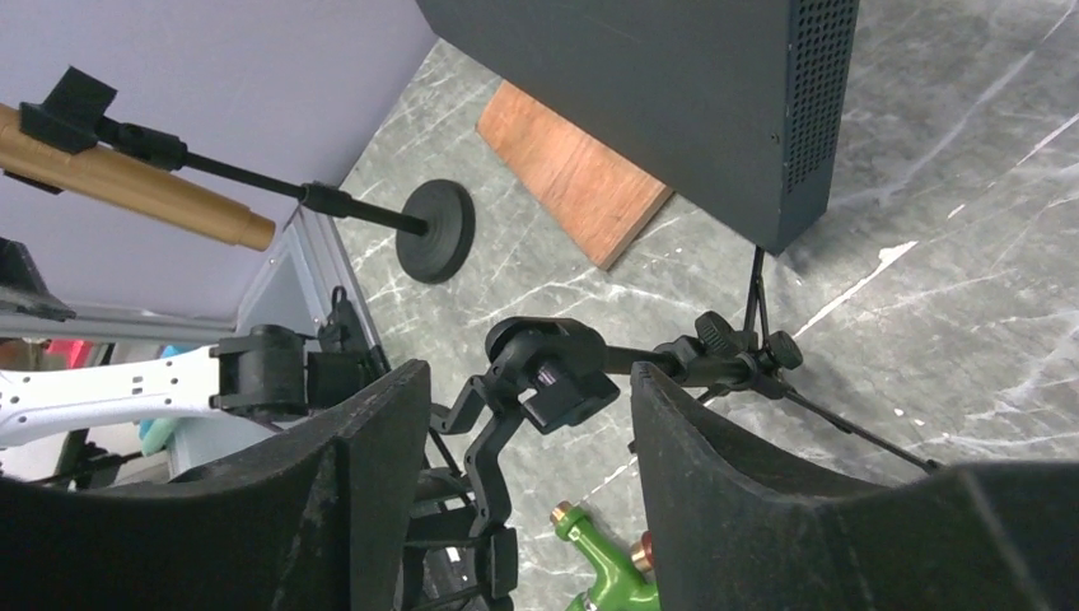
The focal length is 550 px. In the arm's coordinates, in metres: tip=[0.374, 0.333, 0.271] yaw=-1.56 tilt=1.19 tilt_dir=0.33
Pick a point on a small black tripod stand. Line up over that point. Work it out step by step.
Small black tripod stand: pixel (65, 121)
Going straight down, the gripper lands at: (528, 372)
Error right in the picture ~ -0.303 m
Error up in the picture ~ 0.157 m
Picture right, in the arm's axes = (cos(yaw), sin(yaw)) = (cos(-1.56), sin(-1.56)) = (0.011, -1.000)
Picture up, in the arm's axes = (-sin(yaw), cos(yaw)) = (1.000, 0.011)
Move = error right * picture right + error up * picture up = -0.303 * (0.011, -1.000) + 0.157 * (1.000, 0.011) = (0.154, 0.305) m
New position = tip + move = (0.374, 0.333) + (0.154, 0.305) = (0.528, 0.638) m
Distance to move = sqrt(0.154**2 + 0.305**2) = 0.342 m
Lined up to begin with (within 0.02 m)? 0.342 >= 0.02, so no
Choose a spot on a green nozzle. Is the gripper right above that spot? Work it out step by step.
Green nozzle: pixel (620, 573)
Going straight down, the gripper lands at: (528, 372)
Error right in the picture ~ -0.119 m, after correcting for the viewing angle (in raw pixels, the point is right of the landing spot)
Error up in the picture ~ -0.116 m
Picture right, in the arm's axes = (cos(yaw), sin(yaw)) = (cos(-1.56), sin(-1.56)) = (0.011, -1.000)
Picture up, in the arm's axes = (-sin(yaw), cos(yaw)) = (1.000, 0.011)
Move = error right * picture right + error up * picture up = -0.119 * (0.011, -1.000) + (-0.116) * (1.000, 0.011) = (-0.117, 0.118) m
New position = tip + move = (0.374, 0.333) + (-0.117, 0.118) = (0.257, 0.451) m
Distance to move = sqrt((-0.117)**2 + 0.118**2) = 0.166 m
Lined up (within 0.02 m)? 0.166 >= 0.02, so no
